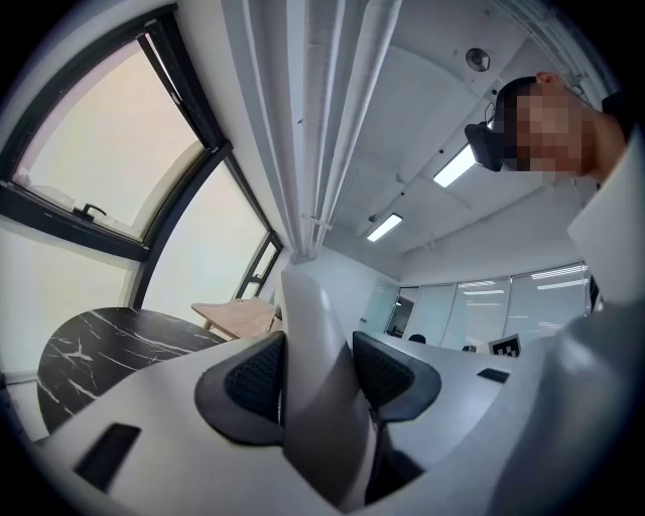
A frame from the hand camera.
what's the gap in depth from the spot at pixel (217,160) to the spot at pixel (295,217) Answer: 1.38 meters
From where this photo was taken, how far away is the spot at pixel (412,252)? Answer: 4.22 meters
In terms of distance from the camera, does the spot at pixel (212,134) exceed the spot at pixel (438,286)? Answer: no
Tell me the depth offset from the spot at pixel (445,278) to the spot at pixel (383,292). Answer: 1.48 meters
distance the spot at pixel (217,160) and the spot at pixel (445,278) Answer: 3.91 meters
